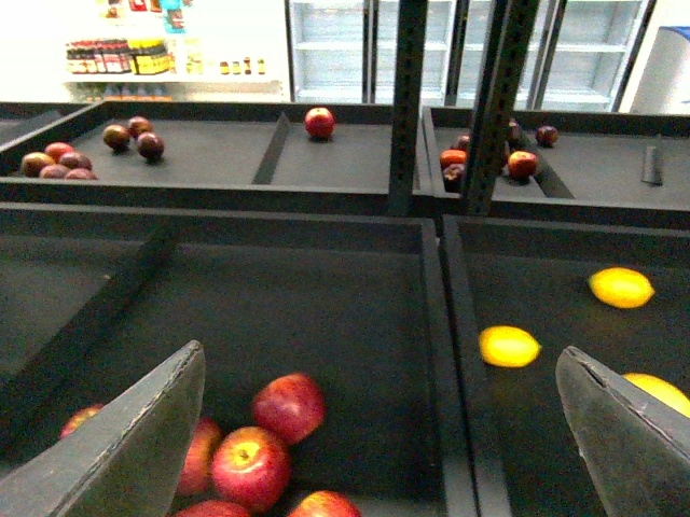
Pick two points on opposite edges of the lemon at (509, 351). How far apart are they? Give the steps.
Actual size: about 5.8 cm
Edges: (509, 326), (509, 366)
Size in pixels = 366 - 326 = 40 px
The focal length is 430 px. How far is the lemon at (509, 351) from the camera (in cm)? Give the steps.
Depth = focal length * actual size / size in pixels = 430 * 5.8 / 40 = 62.4 cm
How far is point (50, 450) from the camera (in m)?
0.07
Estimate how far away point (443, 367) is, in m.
0.55
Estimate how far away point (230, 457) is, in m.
0.44
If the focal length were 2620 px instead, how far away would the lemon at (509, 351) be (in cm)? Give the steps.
Depth = focal length * actual size / size in pixels = 2620 * 5.8 / 40 = 379.9 cm
